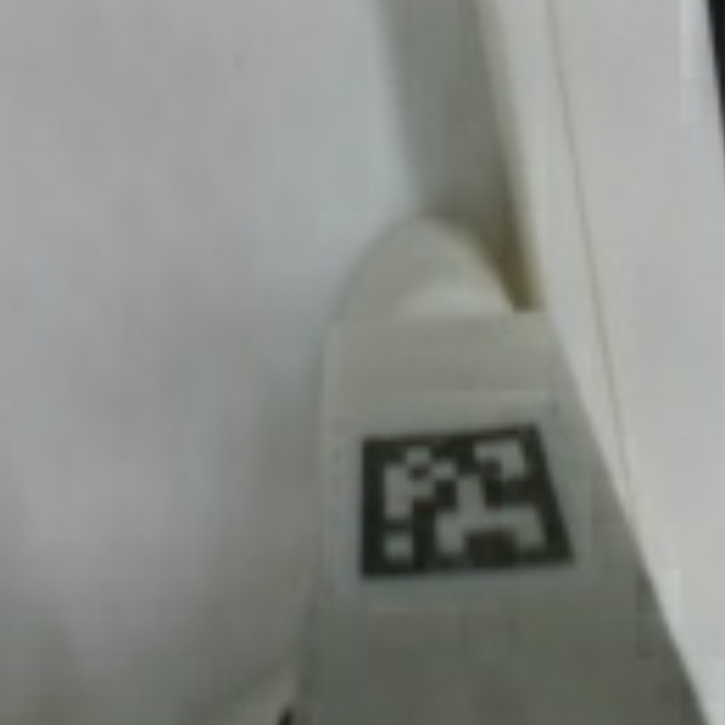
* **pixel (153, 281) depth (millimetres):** 147
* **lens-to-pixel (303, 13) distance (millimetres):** 141
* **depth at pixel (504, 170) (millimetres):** 145
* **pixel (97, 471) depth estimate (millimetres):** 152
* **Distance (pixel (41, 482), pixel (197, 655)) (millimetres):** 31
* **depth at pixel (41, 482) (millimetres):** 152
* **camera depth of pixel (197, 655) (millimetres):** 158
